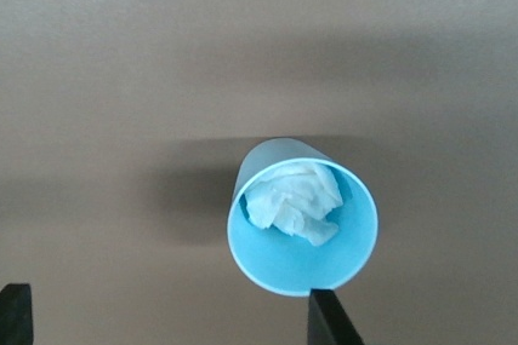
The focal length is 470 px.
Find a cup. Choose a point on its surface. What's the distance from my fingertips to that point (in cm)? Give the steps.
Where the fingertips would meet: pixel (170, 313), depth ≈ 16.4 cm
Cup: pixel (289, 266), depth ≈ 27.6 cm
Ahead = object depth − fingertip depth = 27.6 − 16.4 = 11.2 cm
Right of the fingertips ≈ 6.3 cm
Down from the fingertips ≈ 1.5 cm
Distance = √(ahead² + right² + down²) = √(11.2² + 6.3² + 1.5²) = 12.9 cm
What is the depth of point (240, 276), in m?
0.34
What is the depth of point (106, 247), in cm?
33.9
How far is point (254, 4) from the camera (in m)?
0.29
